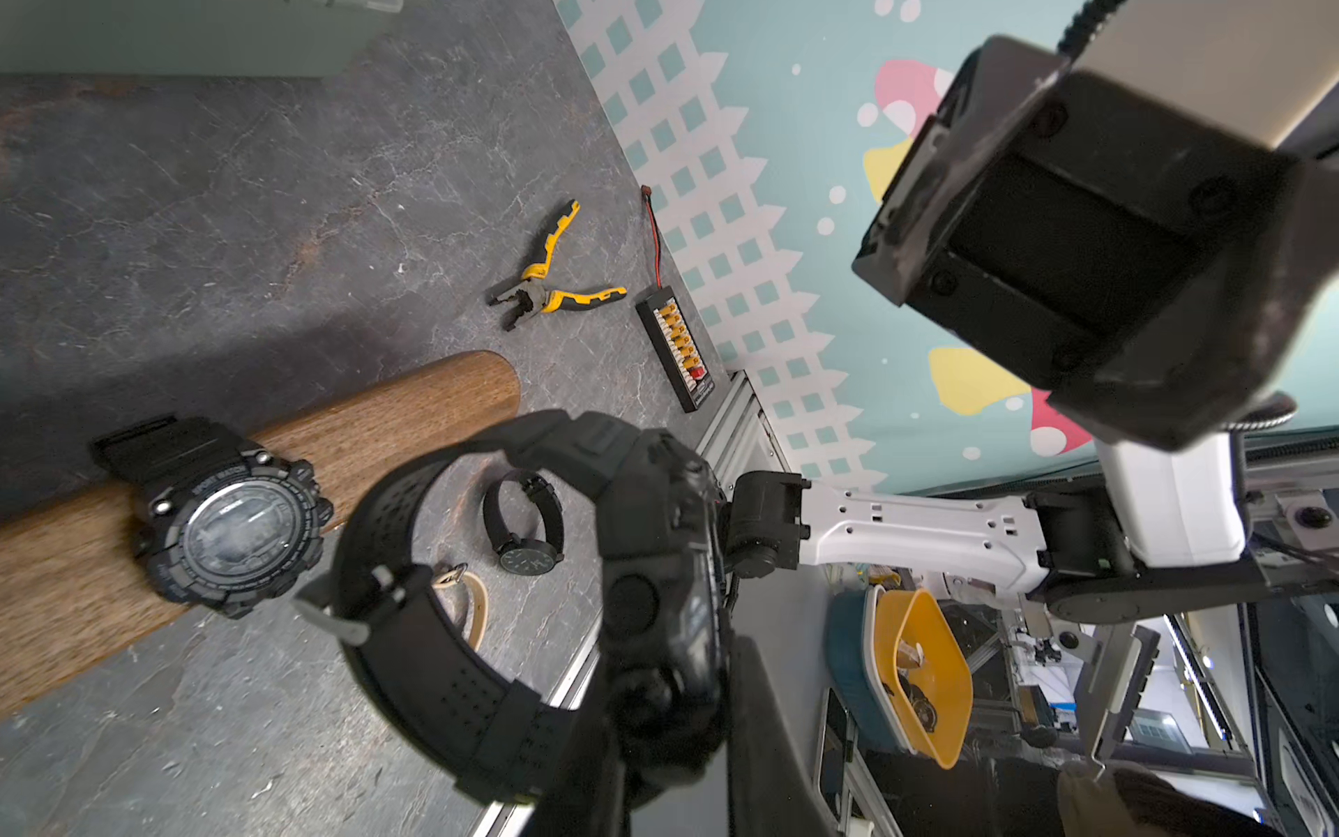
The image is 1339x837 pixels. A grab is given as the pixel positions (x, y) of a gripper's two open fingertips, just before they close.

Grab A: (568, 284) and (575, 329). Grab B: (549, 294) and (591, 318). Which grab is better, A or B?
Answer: A

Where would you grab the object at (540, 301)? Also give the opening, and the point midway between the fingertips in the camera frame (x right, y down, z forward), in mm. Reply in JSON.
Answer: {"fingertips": [[514, 248], [561, 268]], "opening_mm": 54, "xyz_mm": [-129, -131, 443]}

